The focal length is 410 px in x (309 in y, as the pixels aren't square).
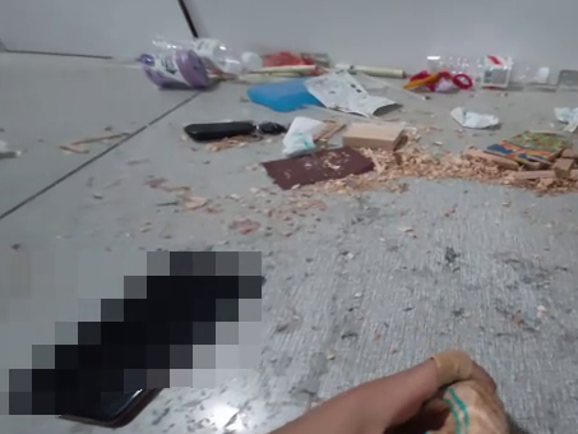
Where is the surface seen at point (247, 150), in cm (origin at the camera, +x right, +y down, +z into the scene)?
(-4.3, -10.7, 61.8)

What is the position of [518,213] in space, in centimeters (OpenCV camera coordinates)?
(23.3, -1.5, 40.4)

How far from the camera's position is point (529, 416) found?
19.7 centimetres

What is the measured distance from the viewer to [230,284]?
372mm

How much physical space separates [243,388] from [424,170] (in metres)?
0.38

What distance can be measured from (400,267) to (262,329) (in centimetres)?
12.9

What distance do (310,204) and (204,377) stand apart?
0.26 meters

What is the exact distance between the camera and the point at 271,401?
0.26 metres

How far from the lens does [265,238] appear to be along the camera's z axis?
42.9cm

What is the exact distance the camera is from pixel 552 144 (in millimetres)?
524

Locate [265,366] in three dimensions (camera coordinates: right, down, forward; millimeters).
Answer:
(-19, 132, 284)

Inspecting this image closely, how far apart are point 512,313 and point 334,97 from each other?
1.970ft

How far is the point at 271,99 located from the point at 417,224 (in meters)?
0.45

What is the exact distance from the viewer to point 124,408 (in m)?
0.28

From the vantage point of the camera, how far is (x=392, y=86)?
83.0 centimetres

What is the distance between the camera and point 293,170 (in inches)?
21.54

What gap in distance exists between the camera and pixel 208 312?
34.4 cm
